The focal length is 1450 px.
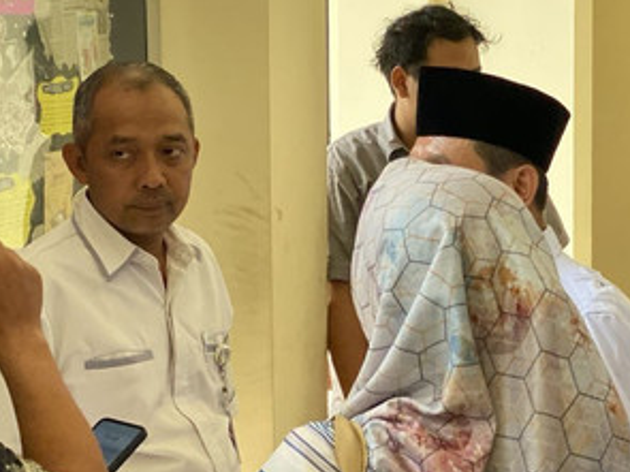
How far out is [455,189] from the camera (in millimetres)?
1830

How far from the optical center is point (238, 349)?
9.93 feet

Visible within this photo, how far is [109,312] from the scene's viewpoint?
228 centimetres

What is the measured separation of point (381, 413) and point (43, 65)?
45.5 inches

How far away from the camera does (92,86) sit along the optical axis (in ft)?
7.90

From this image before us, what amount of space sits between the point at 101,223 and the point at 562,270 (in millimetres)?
815

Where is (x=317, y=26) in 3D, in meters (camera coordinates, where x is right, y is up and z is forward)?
(0.00, 0.46, 3.20)

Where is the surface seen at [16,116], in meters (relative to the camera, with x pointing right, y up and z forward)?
(-0.51, 0.21, 2.55)

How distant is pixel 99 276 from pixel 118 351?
0.41 feet

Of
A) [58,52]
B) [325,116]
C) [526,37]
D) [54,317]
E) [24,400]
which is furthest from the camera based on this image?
[526,37]

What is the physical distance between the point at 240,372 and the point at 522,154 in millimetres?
1146

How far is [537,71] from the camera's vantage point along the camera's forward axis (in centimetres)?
529

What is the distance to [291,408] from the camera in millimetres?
3168

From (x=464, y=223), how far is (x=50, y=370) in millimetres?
517

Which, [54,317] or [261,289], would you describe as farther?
[261,289]

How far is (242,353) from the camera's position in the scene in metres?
3.02

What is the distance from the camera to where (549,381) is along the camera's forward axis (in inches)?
68.6

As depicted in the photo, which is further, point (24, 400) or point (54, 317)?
point (54, 317)

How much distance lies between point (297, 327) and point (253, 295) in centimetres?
20

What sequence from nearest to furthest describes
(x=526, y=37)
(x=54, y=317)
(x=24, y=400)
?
(x=24, y=400) < (x=54, y=317) < (x=526, y=37)

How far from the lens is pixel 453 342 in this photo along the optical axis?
1.72m

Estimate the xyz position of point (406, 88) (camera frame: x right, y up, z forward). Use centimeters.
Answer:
(22, 35, 347)

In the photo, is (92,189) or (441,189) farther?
(92,189)
